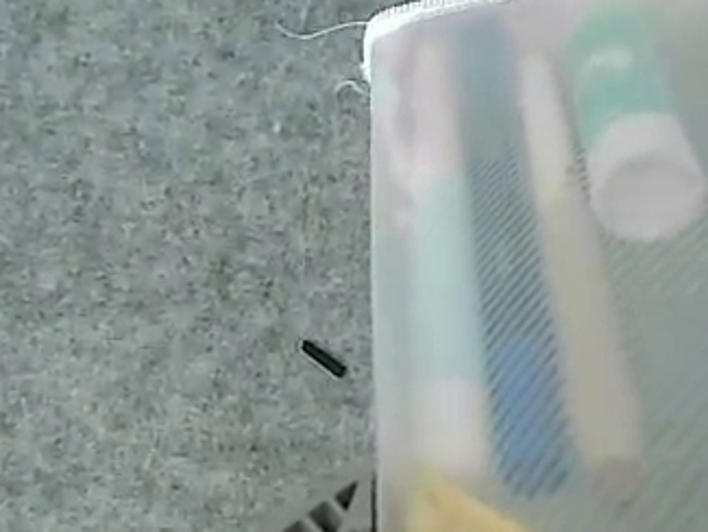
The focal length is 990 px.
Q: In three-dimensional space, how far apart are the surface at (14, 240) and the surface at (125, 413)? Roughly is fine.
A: The direct distance between the surface at (14, 240) and the surface at (125, 413) works out to 49 millimeters.
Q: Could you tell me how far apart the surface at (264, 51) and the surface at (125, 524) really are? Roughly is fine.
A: In the real scene, the surface at (264, 51) and the surface at (125, 524) are separated by 123 millimeters, point to point.
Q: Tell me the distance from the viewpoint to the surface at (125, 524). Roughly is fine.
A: The camera is separated from the surface at (125, 524) by 253 millimeters.
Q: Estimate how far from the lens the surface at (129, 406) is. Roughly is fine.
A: Relative to the camera, the surface at (129, 406) sits at a depth of 251 millimeters.
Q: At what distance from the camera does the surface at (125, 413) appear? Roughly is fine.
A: Judging by eye, the surface at (125, 413) is 251 millimeters from the camera.
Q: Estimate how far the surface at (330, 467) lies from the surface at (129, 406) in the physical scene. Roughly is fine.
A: The real-world distance between the surface at (129, 406) and the surface at (330, 467) is approximately 52 millimeters.
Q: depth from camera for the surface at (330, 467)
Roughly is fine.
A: Relative to the camera, the surface at (330, 467) sits at a depth of 252 millimeters.
